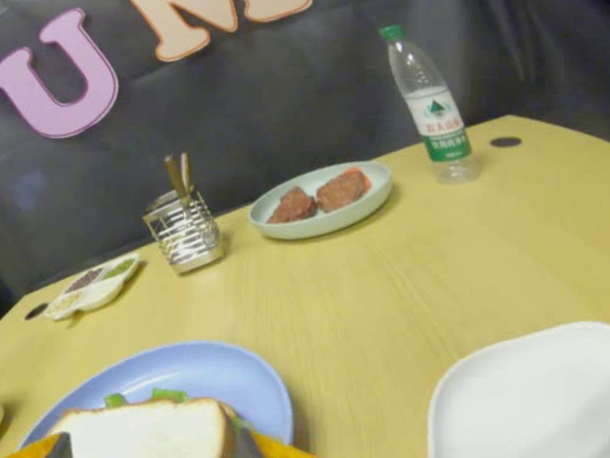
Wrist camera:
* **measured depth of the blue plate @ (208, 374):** 27.1 cm.
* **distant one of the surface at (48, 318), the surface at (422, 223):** The surface at (48, 318).
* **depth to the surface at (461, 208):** 43.9 cm.
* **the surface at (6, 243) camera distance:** 84.1 cm.
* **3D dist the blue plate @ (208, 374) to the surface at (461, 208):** 35.1 cm.
